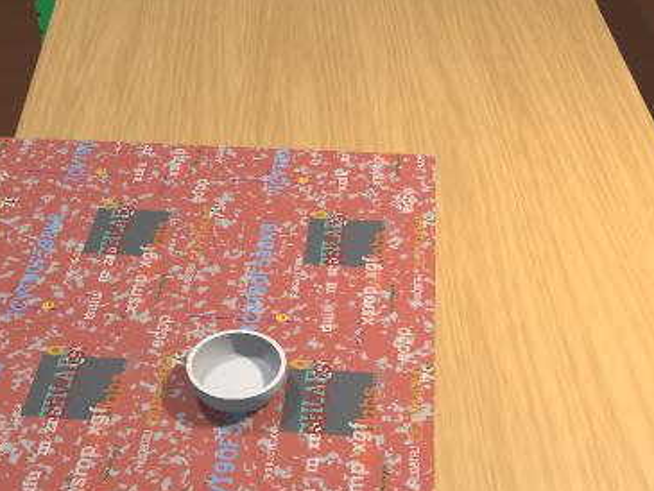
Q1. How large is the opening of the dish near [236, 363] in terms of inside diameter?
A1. 53 mm

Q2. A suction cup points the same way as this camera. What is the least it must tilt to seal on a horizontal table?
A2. 52°

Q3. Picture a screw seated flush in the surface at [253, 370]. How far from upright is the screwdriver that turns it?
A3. 0°

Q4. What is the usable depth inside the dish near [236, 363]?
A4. 15 mm

